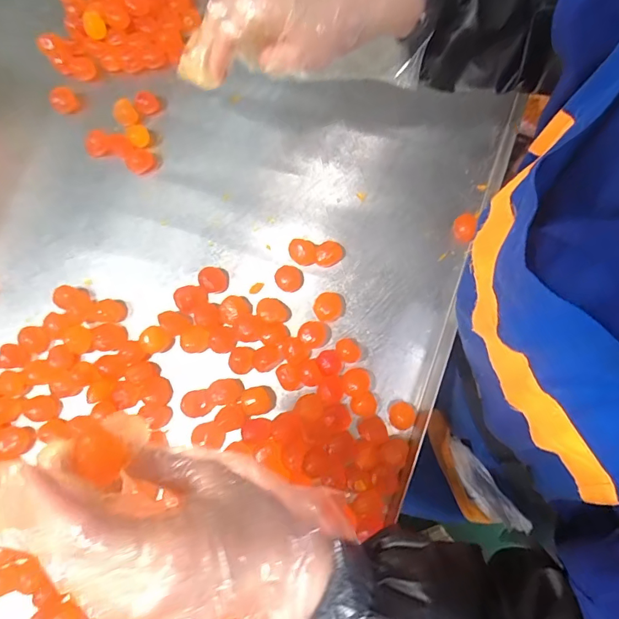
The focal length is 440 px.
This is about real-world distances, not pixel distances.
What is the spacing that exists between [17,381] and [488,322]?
421mm

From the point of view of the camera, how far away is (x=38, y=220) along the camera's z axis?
1.551 ft

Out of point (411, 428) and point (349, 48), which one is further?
point (411, 428)

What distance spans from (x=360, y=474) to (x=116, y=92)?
47.9 cm

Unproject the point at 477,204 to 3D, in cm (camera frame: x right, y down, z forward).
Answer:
(16.8, -10.4, 43.5)

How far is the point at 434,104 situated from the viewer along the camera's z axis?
17.78 inches

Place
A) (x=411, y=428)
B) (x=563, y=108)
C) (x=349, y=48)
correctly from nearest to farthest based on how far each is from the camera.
(x=563, y=108), (x=349, y=48), (x=411, y=428)

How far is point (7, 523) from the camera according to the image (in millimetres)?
170

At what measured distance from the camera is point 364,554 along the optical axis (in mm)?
244

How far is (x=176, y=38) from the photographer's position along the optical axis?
491mm

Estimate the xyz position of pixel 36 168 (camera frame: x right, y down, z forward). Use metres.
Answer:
(-0.296, -0.153, 0.496)

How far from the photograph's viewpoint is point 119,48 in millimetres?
494

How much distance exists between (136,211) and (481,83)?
34.8 cm

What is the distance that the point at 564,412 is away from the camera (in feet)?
0.734

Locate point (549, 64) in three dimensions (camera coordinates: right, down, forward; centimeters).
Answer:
(18.4, -18.8, 33.1)

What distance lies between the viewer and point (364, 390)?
39.7cm

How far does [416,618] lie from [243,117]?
1.512 ft

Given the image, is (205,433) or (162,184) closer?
(205,433)

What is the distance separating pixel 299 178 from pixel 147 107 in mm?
182

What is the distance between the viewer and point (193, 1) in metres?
0.513

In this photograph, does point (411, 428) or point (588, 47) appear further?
point (411, 428)

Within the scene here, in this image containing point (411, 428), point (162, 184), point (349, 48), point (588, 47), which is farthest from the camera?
point (162, 184)

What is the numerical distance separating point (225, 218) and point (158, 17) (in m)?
0.248
